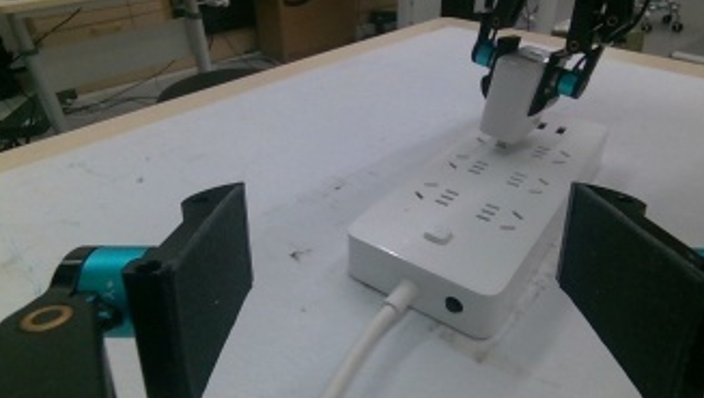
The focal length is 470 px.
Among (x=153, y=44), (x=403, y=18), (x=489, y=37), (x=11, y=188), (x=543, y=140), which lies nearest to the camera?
(x=489, y=37)

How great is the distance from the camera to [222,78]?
120.4 centimetres

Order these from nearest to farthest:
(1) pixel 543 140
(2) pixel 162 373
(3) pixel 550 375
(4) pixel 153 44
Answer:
(2) pixel 162 373
(3) pixel 550 375
(1) pixel 543 140
(4) pixel 153 44

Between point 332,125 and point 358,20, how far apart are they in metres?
2.78

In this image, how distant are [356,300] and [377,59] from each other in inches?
15.98

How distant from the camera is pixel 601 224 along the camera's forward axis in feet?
0.30

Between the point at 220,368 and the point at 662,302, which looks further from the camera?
the point at 220,368

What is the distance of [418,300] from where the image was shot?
0.757ft

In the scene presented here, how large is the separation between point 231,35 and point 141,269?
284.6cm

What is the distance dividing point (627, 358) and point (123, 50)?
1973 mm

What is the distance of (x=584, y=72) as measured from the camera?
0.892 feet

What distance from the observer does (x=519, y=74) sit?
11.03 inches

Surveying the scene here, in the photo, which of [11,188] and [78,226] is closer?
[78,226]

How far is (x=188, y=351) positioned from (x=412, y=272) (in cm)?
16.0

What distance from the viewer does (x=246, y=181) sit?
1.146ft

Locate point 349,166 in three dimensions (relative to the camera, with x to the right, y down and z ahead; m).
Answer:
(-0.001, -0.025, 0.363)

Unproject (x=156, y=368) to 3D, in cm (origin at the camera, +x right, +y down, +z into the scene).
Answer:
(-3.1, 2.7, 7.4)

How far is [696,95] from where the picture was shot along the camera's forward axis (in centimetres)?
46.5

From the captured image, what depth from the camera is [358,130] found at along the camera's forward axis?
416 mm

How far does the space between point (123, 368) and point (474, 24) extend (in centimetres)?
71.9

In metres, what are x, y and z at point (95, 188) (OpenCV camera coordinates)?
(-0.189, -0.008, 0.348)

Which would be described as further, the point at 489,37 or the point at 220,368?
the point at 489,37

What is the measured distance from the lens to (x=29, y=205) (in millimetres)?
331
